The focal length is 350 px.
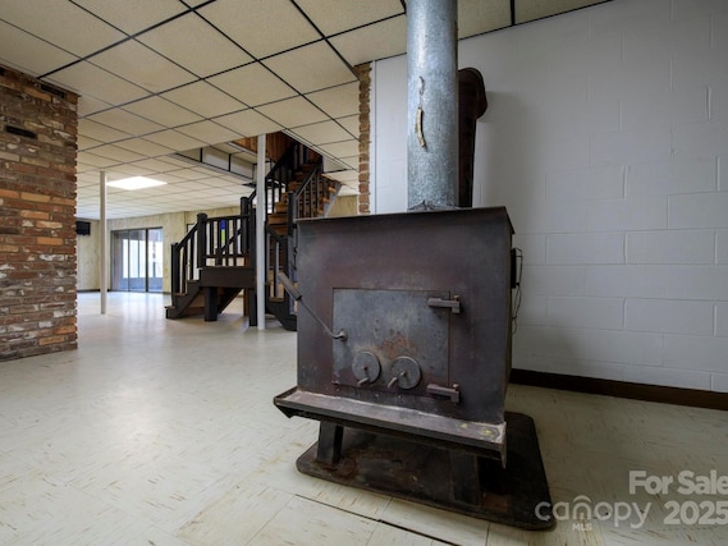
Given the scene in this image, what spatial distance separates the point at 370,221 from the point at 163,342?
3.64 meters

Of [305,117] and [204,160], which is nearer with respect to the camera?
[305,117]

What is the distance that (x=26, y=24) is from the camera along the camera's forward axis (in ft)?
8.23

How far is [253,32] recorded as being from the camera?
8.70ft

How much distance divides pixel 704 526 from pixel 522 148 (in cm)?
225

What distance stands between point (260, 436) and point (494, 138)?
2.55 m

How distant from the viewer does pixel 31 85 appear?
3.17 m

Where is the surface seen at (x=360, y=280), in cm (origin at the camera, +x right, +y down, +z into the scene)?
(-2, 3, 146)

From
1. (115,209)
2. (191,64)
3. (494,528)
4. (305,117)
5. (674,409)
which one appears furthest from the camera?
(115,209)

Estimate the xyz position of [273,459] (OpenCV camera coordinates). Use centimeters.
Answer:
(-41, 85, 157)

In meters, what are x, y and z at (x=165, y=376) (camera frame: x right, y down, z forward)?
(-1.57, 0.82, 2.70)

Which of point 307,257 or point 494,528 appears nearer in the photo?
point 494,528

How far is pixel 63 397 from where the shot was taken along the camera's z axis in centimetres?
222

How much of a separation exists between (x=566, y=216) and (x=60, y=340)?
4.64m

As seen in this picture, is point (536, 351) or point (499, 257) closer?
point (499, 257)

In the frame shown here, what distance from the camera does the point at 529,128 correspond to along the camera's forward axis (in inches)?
102

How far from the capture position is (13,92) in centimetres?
306

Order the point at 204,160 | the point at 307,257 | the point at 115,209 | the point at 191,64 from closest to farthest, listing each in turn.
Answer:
the point at 307,257 → the point at 191,64 → the point at 204,160 → the point at 115,209

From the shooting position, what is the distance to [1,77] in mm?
2986

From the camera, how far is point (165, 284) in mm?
11092

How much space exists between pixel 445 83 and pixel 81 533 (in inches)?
85.4

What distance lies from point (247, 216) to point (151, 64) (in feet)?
8.60

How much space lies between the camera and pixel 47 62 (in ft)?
9.66
